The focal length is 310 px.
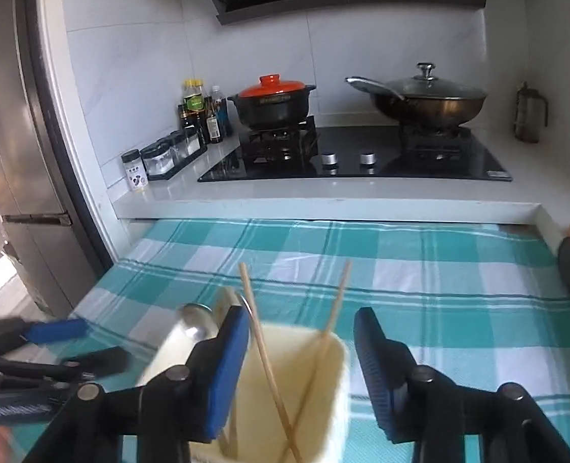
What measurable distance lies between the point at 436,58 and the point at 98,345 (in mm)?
1173

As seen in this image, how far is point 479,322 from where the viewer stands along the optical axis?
342mm

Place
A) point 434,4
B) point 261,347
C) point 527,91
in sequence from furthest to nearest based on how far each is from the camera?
point 434,4 > point 527,91 > point 261,347

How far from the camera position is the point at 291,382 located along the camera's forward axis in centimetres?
24.6

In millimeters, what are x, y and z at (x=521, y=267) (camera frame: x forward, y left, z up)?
(401, -388, -60)

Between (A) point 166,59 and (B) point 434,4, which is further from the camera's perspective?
(A) point 166,59

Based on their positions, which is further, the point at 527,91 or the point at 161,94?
the point at 161,94

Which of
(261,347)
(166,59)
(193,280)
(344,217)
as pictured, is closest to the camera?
(261,347)

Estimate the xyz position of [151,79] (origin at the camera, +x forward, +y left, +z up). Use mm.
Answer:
(865, 444, 497)

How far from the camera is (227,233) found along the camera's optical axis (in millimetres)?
632

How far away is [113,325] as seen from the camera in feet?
1.471

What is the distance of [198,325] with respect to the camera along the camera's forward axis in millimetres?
274

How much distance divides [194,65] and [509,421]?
1300 mm

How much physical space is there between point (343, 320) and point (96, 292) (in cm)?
47.4

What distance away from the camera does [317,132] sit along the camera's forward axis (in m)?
0.958

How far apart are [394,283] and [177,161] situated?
2.385 feet

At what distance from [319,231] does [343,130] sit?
50.4 cm

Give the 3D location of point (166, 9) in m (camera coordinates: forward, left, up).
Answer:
(0.856, 0.442, 0.800)

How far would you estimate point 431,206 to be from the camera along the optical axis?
527 mm

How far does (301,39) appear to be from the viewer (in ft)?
3.034

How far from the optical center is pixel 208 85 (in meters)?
1.097

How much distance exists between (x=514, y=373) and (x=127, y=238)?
0.931 meters
